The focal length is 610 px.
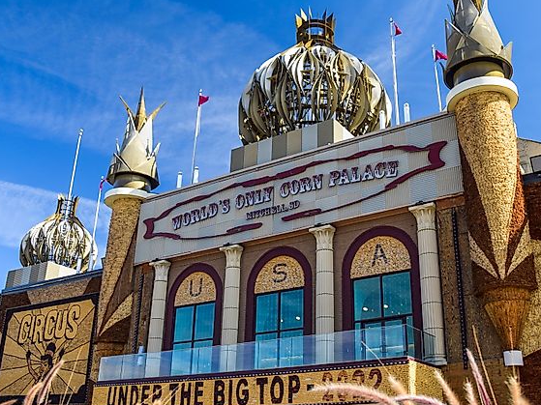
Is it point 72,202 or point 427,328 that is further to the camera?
point 72,202

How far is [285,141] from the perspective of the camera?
2773cm

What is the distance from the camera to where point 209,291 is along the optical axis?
27.4 m

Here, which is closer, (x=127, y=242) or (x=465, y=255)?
(x=465, y=255)

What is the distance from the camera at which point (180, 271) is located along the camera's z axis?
94.7 feet

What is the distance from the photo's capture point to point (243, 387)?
21.3 m

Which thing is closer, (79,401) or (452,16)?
(452,16)

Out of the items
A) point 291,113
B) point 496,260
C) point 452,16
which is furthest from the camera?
point 291,113

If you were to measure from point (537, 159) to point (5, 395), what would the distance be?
3029cm

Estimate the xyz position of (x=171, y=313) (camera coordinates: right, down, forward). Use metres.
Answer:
(-4.50, 5.10, 28.29)

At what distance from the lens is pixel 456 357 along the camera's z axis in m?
19.6

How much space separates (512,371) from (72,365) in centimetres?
2186

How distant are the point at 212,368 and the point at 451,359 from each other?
8658 millimetres

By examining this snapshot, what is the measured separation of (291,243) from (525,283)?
9.98 meters

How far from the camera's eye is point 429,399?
18.0 ft

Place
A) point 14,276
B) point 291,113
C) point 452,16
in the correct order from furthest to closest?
point 14,276 > point 291,113 > point 452,16

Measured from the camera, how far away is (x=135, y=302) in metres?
29.8

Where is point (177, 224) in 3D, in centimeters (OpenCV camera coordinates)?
(-442, 107, 2957)

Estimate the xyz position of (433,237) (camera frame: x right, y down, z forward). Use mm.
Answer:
(5839, 1250, 21418)

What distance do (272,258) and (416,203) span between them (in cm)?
691

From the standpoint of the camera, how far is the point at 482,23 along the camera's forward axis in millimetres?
22740

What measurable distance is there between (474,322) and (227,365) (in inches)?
349

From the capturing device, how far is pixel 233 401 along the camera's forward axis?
21229 mm
